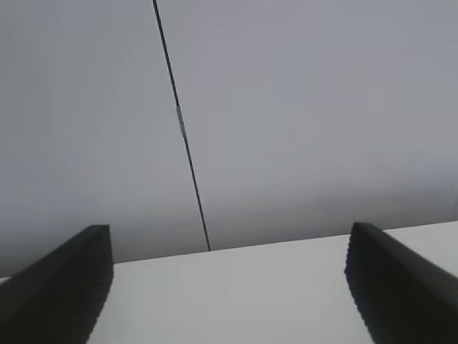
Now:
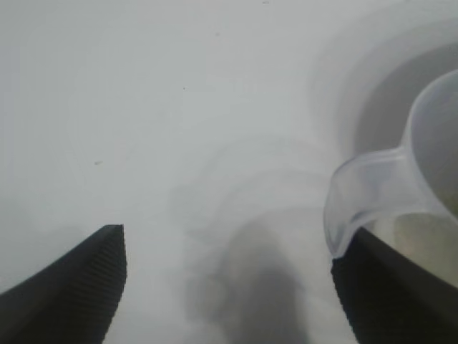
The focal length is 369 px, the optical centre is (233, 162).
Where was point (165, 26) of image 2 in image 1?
[228, 333]
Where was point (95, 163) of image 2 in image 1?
out of view
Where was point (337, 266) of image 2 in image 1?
on the gripper
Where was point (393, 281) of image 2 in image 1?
on the gripper
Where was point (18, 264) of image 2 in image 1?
out of view
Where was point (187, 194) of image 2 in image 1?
out of view
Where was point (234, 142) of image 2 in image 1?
out of view
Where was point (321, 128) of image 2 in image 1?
out of view
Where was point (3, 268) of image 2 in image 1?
out of view
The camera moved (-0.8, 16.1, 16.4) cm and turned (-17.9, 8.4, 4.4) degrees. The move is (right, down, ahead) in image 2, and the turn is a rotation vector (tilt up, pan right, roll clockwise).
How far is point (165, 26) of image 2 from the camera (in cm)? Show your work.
In image 1: (228, 333)
Lens distortion: small
Corrected for the turn = (228, 333) rotated by (17.9, -8.4, -4.4) degrees = (184, 210)
Disparity in y = 210 - 26 = 184 px
Pixels from centre = 210 - 162 = 48 px
Depth = (focal length · move down - pixels from centre · move ahead) / disparity = (369 · 16.1 - 48 · 16.4) / 184 = (5940.9 - 787.2) / 184 = 5153.7 / 184 = 28.0 cm
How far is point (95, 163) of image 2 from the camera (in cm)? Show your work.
In image 1: out of view, so can't triangulate
Depth by eye ≈ 20.8 cm
